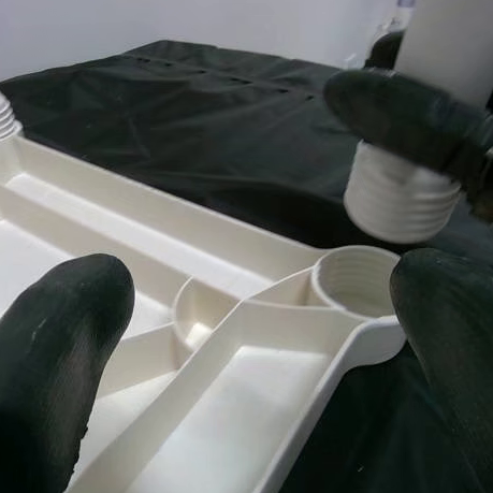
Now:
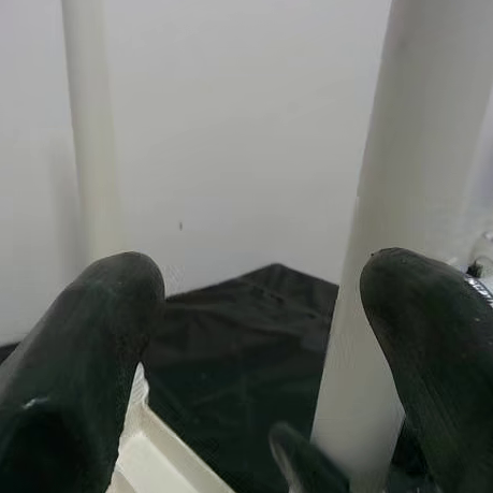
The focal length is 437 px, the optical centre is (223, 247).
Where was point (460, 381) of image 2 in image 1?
on the gripper
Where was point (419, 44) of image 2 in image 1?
out of view
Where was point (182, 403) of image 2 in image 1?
[64, 140]
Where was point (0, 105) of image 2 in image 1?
out of view
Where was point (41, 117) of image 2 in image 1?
out of view
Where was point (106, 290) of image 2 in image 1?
on the gripper
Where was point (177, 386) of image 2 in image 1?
[58, 129]
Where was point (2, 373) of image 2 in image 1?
on the gripper
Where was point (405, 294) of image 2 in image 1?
on the gripper
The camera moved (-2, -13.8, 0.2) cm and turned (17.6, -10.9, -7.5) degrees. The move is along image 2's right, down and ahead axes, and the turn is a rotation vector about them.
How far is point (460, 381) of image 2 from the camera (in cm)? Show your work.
Match in image 1: it moves with the camera, so can't triangulate
Depth by eye ≈ 6.4 cm
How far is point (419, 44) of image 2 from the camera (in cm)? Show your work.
Match in image 1: out of view, so can't triangulate
Depth by eye ≈ 10.4 cm
